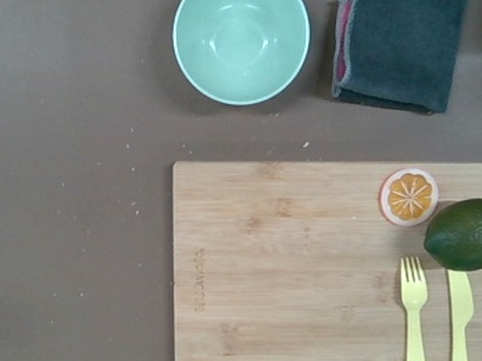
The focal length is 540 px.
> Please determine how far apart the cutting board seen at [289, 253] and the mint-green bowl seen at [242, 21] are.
23.1cm or so.
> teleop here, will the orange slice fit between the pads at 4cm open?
No.
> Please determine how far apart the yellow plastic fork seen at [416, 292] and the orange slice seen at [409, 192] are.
Straight line: 10.1cm.
